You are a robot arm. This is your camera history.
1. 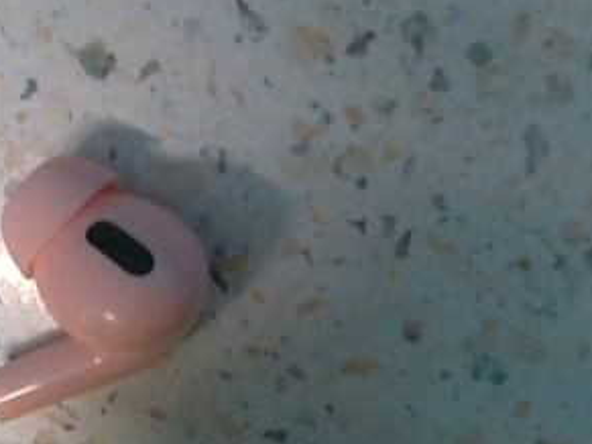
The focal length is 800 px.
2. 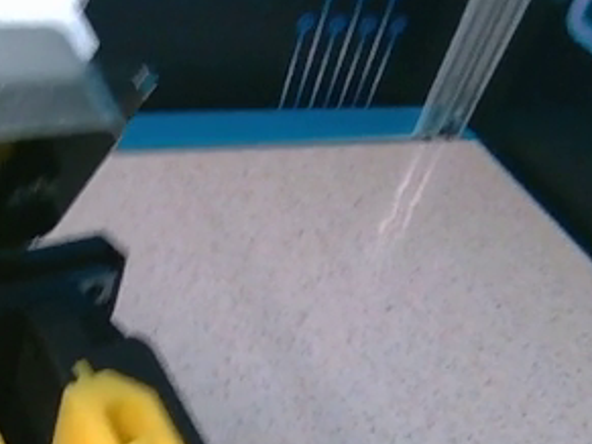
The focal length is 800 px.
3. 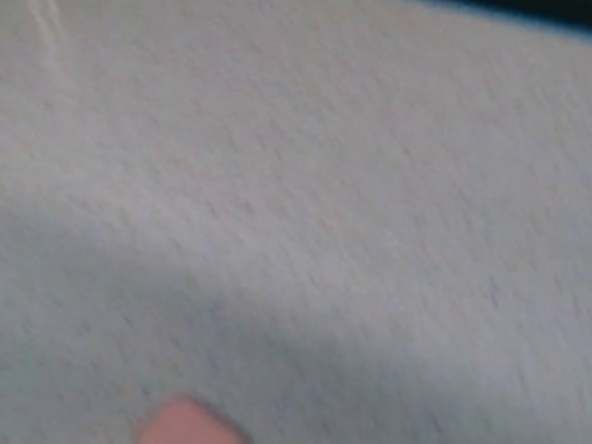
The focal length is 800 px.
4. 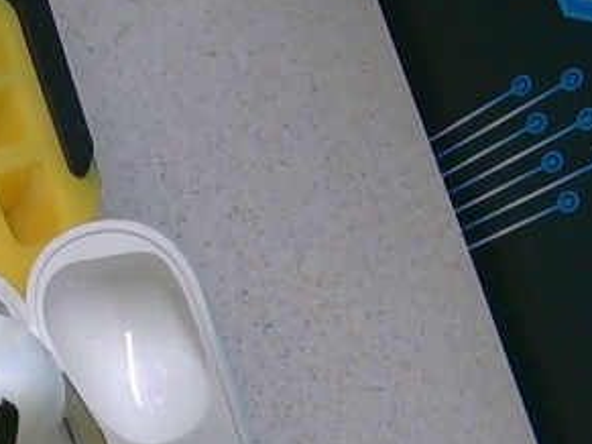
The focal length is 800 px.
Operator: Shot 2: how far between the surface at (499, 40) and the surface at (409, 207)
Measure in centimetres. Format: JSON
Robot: {"answer_cm": 24.7}
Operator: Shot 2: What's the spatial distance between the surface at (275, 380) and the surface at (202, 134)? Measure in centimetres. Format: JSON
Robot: {"answer_cm": 32.1}
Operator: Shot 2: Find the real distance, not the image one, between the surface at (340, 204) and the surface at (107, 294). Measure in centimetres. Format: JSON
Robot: {"answer_cm": 56.0}
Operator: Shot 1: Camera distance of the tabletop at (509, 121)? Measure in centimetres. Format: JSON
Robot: {"answer_cm": 7.7}
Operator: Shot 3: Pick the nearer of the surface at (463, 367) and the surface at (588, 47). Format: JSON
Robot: {"answer": "surface at (463, 367)"}
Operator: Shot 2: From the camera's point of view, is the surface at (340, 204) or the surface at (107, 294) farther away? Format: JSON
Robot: {"answer": "surface at (340, 204)"}
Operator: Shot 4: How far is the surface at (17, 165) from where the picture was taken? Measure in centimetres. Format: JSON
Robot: {"answer_cm": 10.5}
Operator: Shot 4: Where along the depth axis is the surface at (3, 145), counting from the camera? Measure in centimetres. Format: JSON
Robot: {"answer_cm": 11.0}
